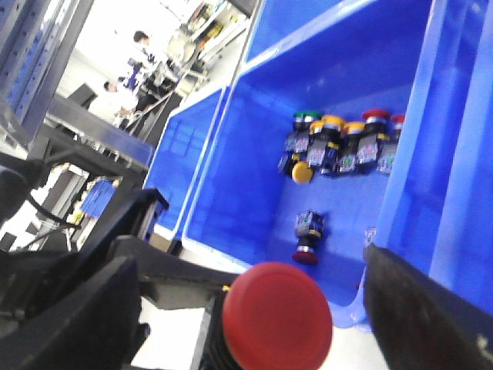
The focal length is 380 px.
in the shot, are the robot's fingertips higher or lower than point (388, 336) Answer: Higher.
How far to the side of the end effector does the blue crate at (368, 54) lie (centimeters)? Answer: 15.4 cm right.
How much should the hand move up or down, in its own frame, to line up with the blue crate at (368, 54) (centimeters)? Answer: 4.5 cm up.
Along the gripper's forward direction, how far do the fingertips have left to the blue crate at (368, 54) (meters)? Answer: 0.417 m.
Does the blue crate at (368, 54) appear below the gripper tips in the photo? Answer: No.
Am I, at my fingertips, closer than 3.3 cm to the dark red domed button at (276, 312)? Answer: Yes.
